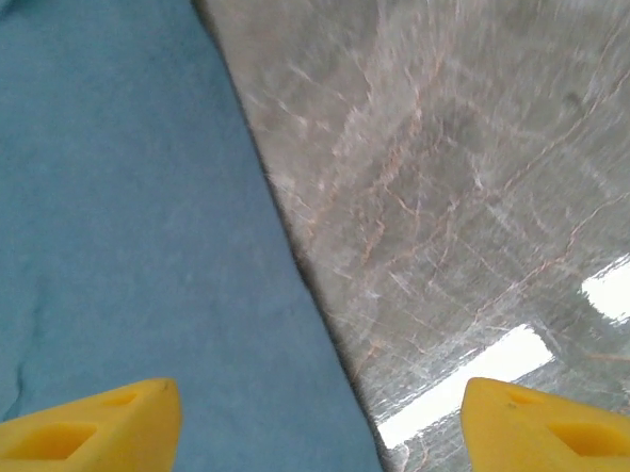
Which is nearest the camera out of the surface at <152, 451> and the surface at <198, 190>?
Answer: surface at <152, 451>
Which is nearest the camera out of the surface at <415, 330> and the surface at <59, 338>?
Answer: surface at <415, 330>
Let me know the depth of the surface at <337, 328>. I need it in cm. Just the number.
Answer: 18.9
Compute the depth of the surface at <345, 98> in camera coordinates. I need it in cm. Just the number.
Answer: 16.6
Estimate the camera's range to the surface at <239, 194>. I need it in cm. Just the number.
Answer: 18.8
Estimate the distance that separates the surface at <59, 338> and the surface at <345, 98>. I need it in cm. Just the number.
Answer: 19.7
